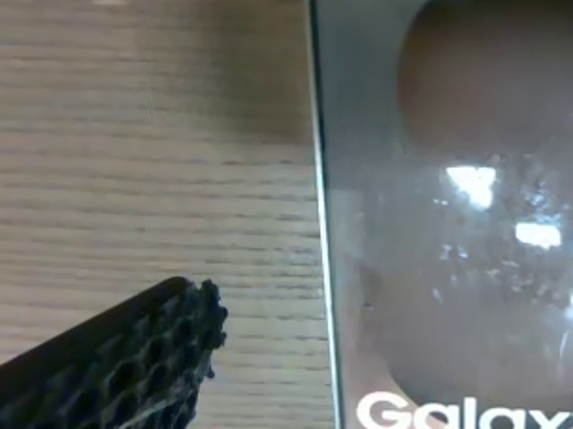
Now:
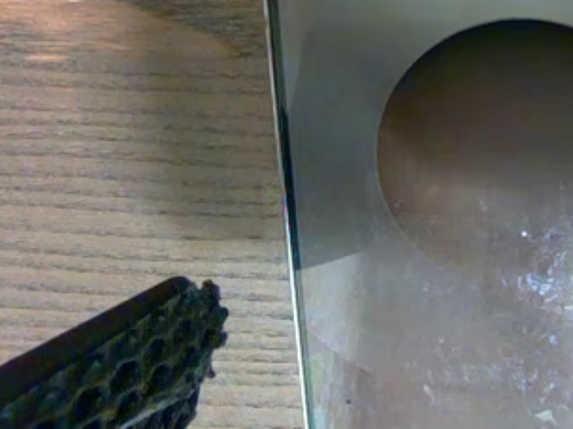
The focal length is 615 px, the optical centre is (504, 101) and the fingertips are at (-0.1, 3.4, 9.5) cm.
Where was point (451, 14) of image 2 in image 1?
out of view
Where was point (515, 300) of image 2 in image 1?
[511, 207]
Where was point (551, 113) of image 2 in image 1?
[543, 45]
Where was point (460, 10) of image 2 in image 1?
out of view
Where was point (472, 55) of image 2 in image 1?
out of view
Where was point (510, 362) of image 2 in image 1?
[508, 266]
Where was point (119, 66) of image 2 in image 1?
[174, 9]
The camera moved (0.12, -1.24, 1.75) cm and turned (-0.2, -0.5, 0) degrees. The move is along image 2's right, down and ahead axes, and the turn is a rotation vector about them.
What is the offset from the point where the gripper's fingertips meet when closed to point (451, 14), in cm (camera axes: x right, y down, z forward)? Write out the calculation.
Match in image 1: out of view, so can't triangulate
Depth by eye: about 8.8 cm
Right of the camera = (x - centre x) * depth / focal length = (451 - 504) * 8.8 / 615 = -0.8 cm
Down from the camera = (y - centre y) * depth / focal length = (14 - 101) * 8.8 / 615 = -1.2 cm
From the fingertips = (right, down, depth) - fingertips = (-0.8, -1.2, 8.8) - (-0.1, 3.4, 9.5) = (-0.7, -4.6, -0.7) cm
Between the fingers? no
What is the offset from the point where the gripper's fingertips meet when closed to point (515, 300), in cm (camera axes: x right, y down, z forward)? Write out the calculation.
Match in image 1: (511, 207)
Lens distortion: small
Corrected for the turn = (511, 207) rotated by (0.2, 0.5, 0) degrees = (516, 205)
Shift in y = 205 - 300 = -95 px
Pixels from centre = 205 - 101 = 104 px
Depth = (focal length * move down - pixels from centre * move ahead) / shift = (615 * (-1.24) - 104 * 1.75) / (-95) = (-762.6 - 182) / (-95) = -944.6 / (-95) = 9.9 cm
Right of the camera = (x - centre x) * depth / focal length = (515 - 504) * 9.9 / 615 = 0.2 cm
Down from the camera = (y - centre y) * depth / focal length = (300 - 101) * 9.9 / 615 = 3.2 cm
From the fingertips = (right, down, depth) - fingertips = (0.2, 3.2, 9.9) - (-0.1, 3.4, 9.5) = (0.3, -0.2, 0.4) cm
Between the fingers? yes
